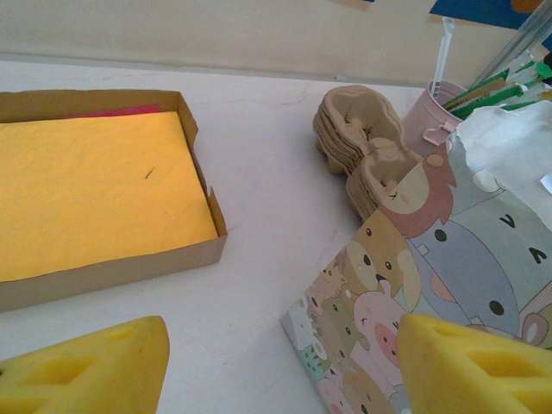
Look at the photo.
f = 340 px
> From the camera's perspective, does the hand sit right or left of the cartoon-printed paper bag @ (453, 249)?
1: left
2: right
1
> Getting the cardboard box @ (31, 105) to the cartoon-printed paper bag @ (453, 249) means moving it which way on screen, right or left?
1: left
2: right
2
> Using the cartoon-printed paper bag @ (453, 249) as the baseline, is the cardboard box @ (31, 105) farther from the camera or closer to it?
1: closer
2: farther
2
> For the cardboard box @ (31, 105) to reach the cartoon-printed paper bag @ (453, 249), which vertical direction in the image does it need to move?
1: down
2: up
1
